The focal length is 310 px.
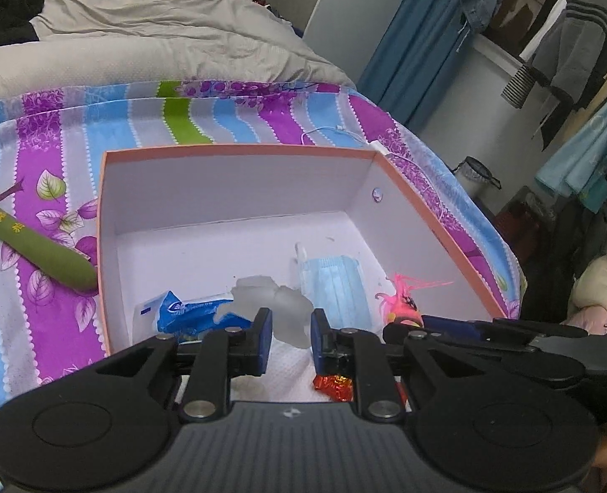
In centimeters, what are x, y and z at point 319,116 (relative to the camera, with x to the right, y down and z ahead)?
(3.6, -27.9, 63.3)

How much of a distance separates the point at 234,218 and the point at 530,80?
5.129 feet

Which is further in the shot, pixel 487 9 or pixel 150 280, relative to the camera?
pixel 487 9

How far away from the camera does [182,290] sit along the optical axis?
31.1 cm

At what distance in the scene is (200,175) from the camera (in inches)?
12.30

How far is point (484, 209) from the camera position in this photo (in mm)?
1893

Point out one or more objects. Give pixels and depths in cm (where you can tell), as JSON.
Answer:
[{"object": "blue face mask", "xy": [336, 286], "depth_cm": 33.5}, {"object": "open pink-rimmed box", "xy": [227, 150], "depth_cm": 30.4}, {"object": "green stuffed roll", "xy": [30, 242], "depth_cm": 24.2}, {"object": "red foil wrapper", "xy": [334, 386], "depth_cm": 27.1}, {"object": "blue tissue pack", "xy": [187, 311], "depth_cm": 23.7}, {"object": "grey duvet", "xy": [147, 35]}]

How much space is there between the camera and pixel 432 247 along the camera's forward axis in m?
0.34

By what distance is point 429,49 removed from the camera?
169.6 centimetres

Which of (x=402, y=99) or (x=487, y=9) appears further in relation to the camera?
(x=402, y=99)

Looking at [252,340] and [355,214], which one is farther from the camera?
[355,214]

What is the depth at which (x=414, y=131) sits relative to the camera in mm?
2089

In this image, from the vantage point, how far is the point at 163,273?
1.026ft

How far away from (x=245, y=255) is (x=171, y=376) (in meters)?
0.29

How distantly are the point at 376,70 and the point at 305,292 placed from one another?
227.7 cm

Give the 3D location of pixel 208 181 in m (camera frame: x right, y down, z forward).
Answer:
(-0.103, -0.070, 0.325)

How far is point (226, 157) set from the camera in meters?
0.31
